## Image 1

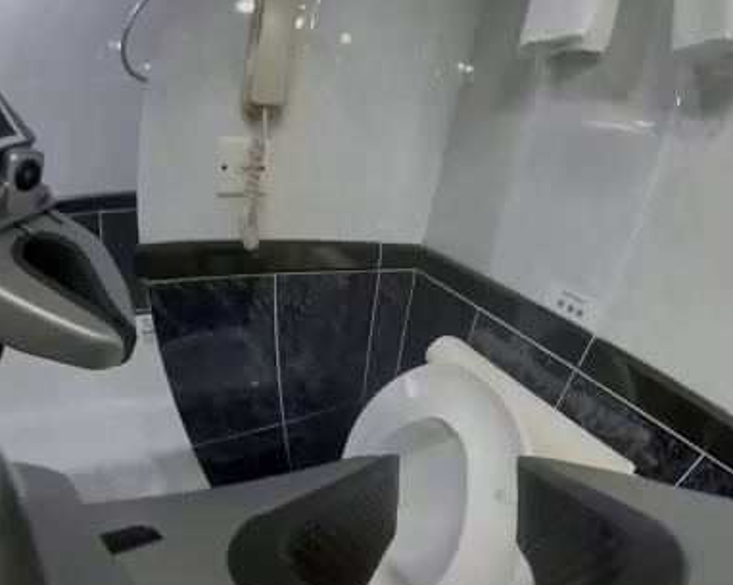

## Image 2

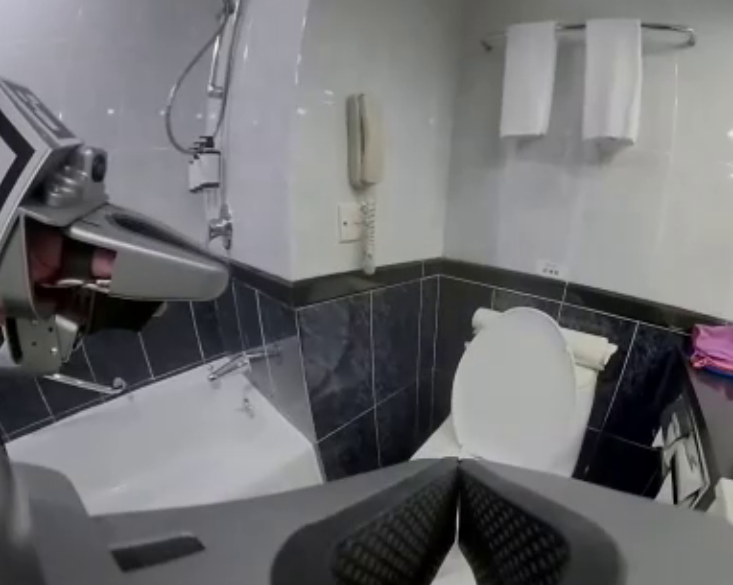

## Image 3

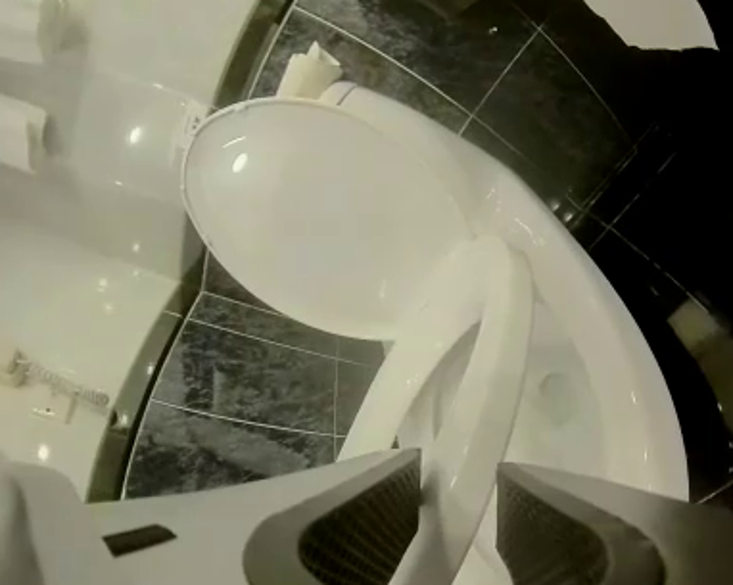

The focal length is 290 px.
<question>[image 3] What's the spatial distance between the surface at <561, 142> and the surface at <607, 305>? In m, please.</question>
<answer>0.552 m</answer>
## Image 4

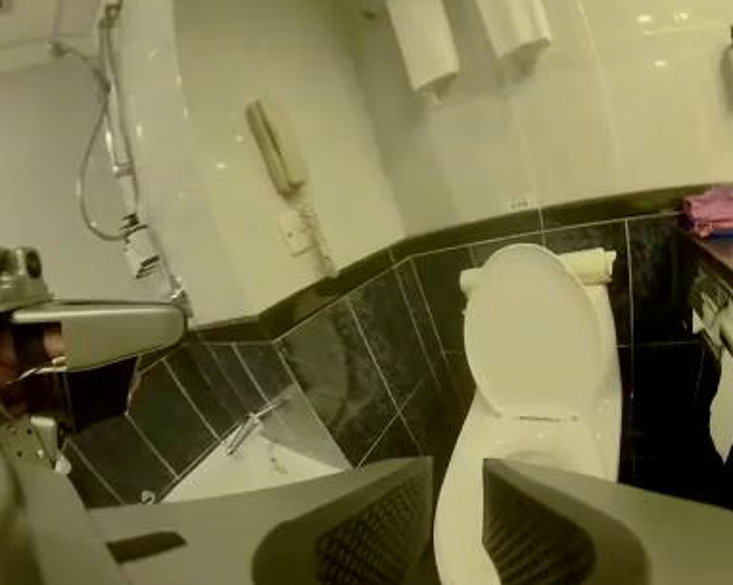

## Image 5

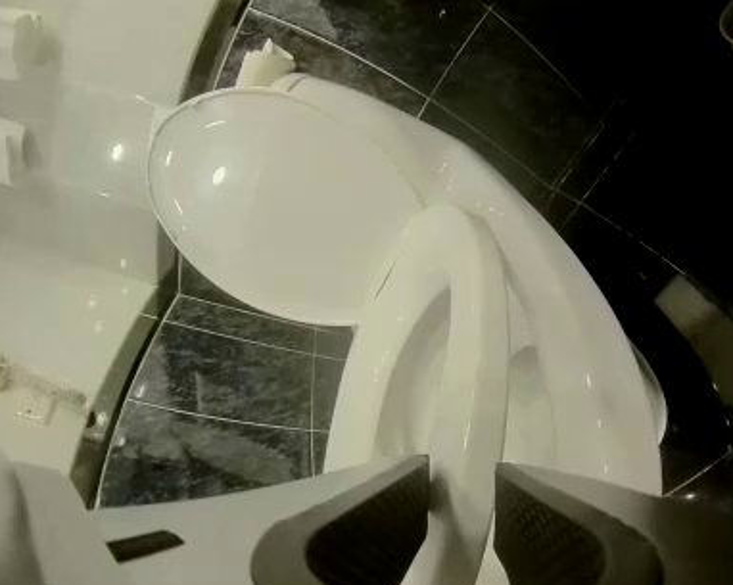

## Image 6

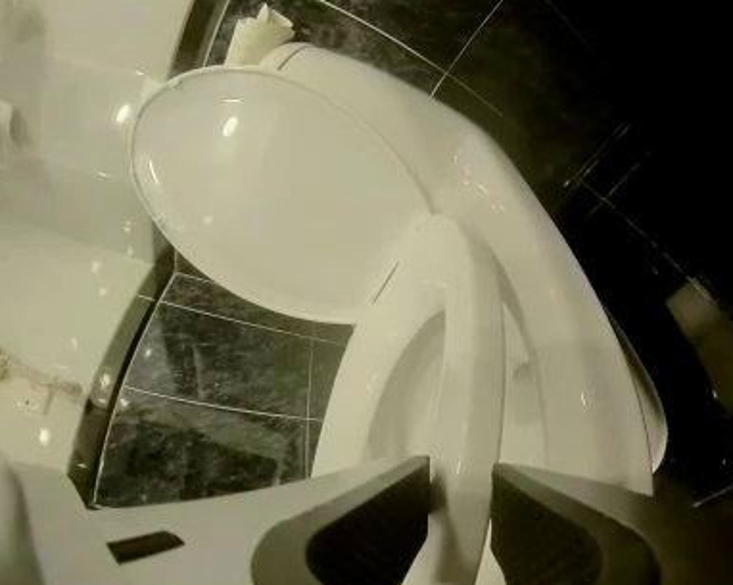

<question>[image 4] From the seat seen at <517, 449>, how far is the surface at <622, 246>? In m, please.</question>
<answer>0.617 m</answer>
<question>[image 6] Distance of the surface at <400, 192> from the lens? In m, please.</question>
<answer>0.353 m</answer>
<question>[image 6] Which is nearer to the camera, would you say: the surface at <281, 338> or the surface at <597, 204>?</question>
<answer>The surface at <597, 204></answer>
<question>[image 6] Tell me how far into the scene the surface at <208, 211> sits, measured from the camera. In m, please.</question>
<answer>0.438 m</answer>
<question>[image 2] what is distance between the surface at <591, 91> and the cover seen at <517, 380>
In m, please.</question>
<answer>0.793 m</answer>
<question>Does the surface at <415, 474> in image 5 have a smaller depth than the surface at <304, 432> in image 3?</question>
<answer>Yes</answer>
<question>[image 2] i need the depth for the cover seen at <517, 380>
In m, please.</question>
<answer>0.662 m</answer>
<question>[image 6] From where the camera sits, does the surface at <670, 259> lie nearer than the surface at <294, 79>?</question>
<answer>No</answer>
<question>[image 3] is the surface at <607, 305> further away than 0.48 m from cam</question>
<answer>No</answer>
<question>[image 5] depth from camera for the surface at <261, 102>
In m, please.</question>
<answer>0.370 m</answer>
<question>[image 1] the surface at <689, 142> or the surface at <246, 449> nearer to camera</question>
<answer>The surface at <689, 142></answer>
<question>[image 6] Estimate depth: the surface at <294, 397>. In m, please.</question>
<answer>0.691 m</answer>
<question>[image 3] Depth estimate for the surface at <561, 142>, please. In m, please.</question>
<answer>0.539 m</answer>
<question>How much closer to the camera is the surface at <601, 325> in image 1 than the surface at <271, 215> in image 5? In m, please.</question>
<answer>0.138 m</answer>
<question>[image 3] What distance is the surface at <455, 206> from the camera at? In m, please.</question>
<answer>0.379 m</answer>
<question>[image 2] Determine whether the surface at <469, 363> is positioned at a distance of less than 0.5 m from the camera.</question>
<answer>No</answer>
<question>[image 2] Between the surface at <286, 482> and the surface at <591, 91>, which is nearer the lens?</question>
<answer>The surface at <591, 91></answer>
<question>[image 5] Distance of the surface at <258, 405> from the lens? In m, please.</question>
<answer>0.659 m</answer>
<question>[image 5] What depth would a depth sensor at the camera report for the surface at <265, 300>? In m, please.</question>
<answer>0.541 m</answer>
